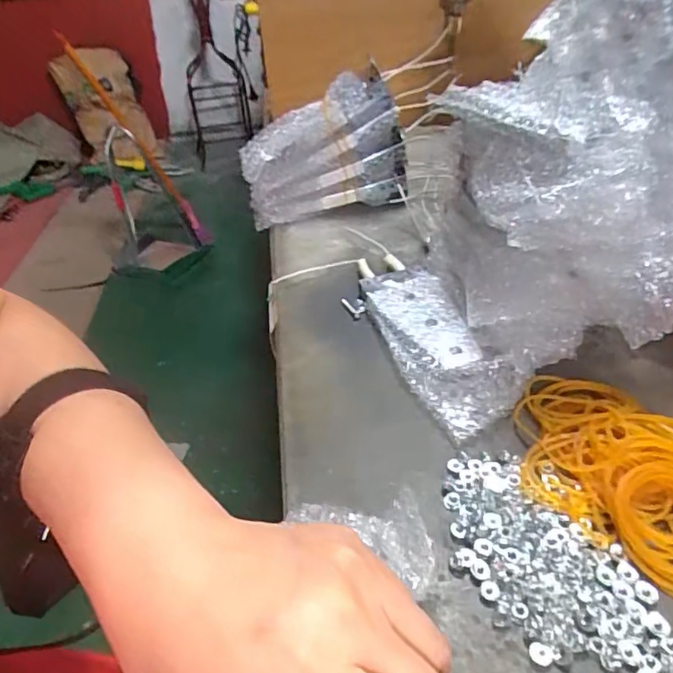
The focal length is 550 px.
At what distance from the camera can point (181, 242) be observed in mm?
2134

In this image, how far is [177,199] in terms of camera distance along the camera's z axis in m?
2.119

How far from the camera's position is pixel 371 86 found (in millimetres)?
505

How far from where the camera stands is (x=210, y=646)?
0.537ft

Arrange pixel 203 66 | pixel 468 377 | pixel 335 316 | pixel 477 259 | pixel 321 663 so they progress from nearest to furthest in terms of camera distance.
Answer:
pixel 321 663 → pixel 468 377 → pixel 477 259 → pixel 335 316 → pixel 203 66

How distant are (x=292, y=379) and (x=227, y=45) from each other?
2408mm

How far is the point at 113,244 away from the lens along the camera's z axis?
210.4cm

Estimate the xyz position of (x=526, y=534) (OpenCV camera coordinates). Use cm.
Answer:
(9.4, 9.8, 26.9)

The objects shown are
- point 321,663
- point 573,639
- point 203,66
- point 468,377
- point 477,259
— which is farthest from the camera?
point 203,66

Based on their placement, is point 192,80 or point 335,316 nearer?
point 335,316

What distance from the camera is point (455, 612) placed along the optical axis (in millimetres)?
248

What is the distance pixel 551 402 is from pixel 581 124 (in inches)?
6.36

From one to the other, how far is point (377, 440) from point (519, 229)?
15.3 cm

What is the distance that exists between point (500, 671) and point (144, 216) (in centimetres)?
243.9

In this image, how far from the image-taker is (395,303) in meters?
0.419

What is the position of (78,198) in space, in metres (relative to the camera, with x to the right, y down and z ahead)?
(-1.176, -0.629, 2.489)

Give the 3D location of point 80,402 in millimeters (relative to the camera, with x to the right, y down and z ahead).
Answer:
(-124, 32, 263)

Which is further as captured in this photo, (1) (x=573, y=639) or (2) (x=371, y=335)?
(2) (x=371, y=335)

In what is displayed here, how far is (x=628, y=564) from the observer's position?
0.840 ft

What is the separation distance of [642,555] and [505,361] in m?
0.125

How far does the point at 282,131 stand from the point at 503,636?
1.556ft

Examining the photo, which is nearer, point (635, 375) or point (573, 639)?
point (573, 639)

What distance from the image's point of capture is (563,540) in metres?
0.265
